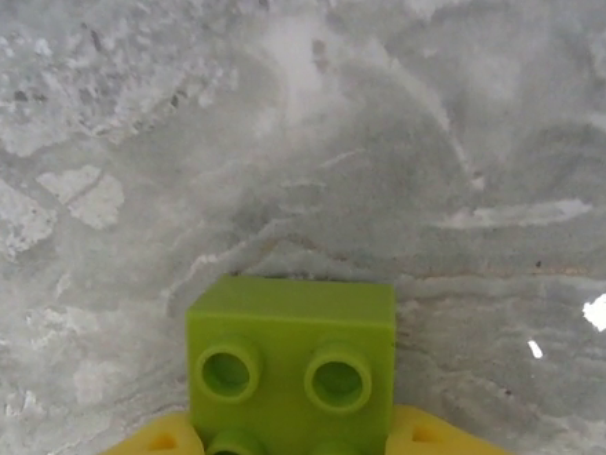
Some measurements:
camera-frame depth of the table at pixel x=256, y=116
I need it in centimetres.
Depth: 9.4 centimetres.
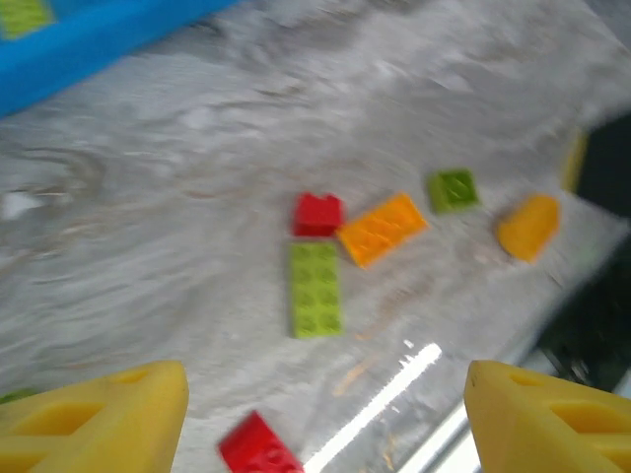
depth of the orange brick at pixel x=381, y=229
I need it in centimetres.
Depth: 28.2 centimetres.
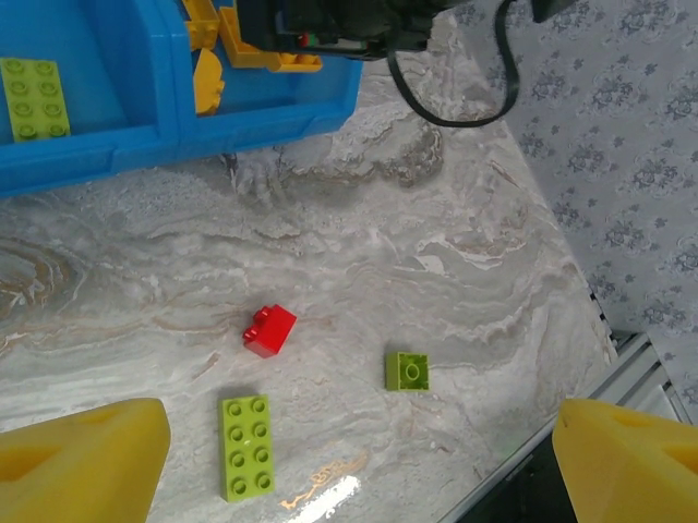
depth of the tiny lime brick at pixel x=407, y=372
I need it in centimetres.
Depth: 36.1 centimetres.
